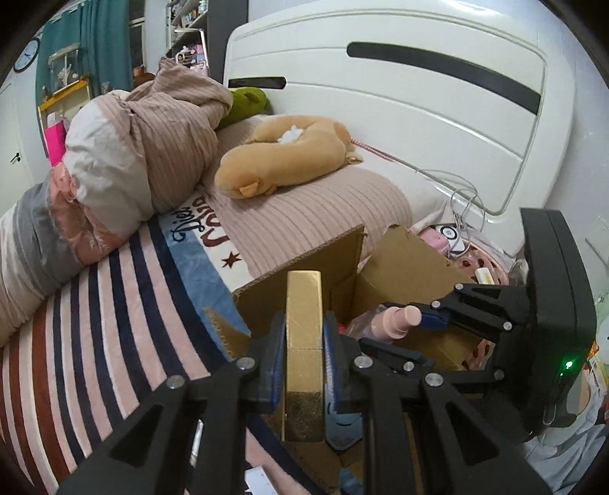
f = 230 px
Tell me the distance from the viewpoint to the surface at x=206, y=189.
57.7 cm
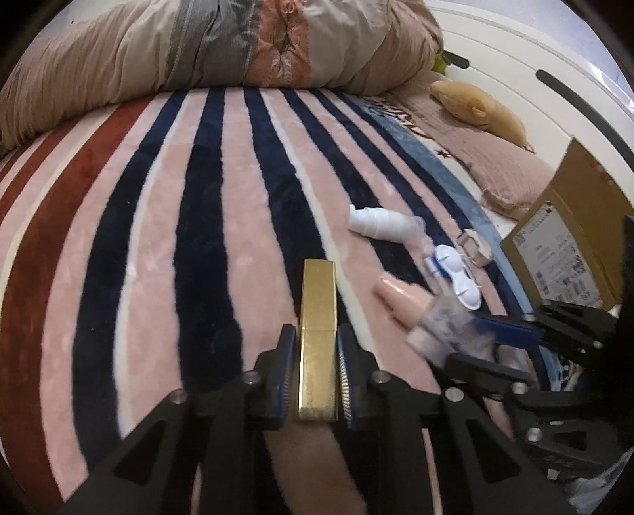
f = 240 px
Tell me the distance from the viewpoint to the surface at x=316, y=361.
10.6 cm
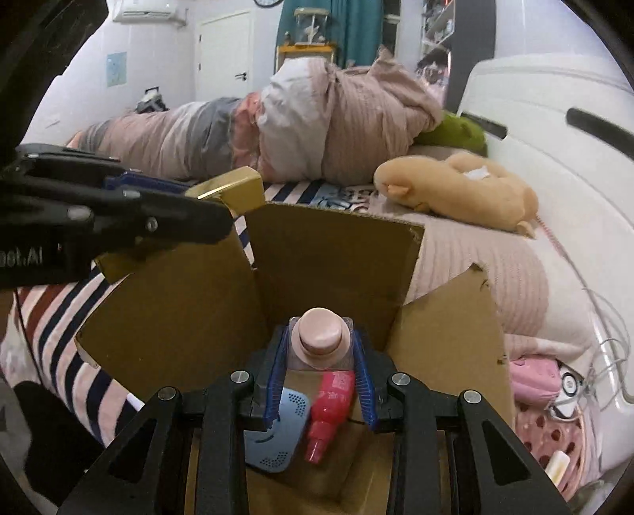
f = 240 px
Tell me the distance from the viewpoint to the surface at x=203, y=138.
54.2 cm
